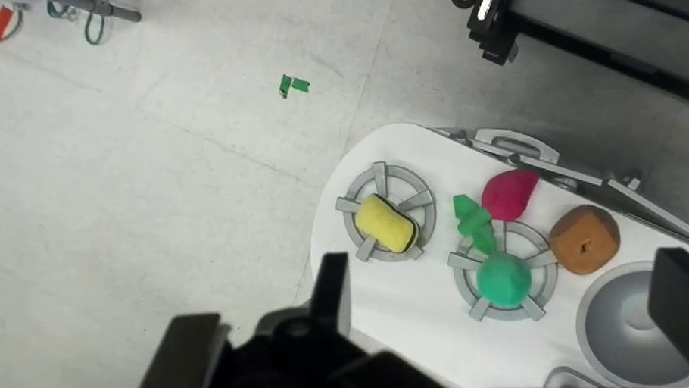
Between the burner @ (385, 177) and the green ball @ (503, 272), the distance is 8.6 inches.
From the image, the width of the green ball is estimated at 2.7 inches.
